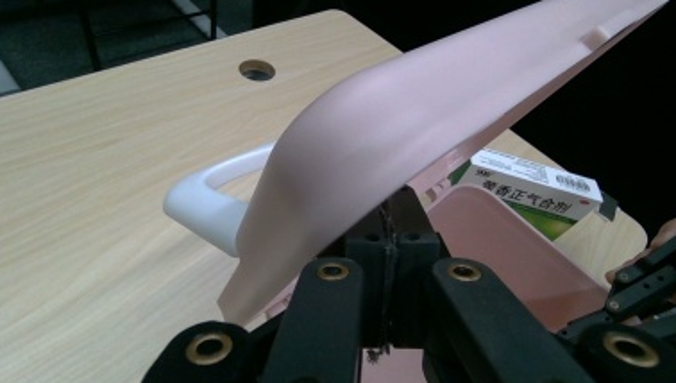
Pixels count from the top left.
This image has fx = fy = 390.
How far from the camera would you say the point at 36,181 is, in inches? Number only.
14.2
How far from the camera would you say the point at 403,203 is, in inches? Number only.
4.0
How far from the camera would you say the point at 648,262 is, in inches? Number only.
9.7
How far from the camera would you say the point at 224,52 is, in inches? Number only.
21.6
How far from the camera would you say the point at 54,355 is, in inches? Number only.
11.0
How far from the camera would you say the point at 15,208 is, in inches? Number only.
13.4
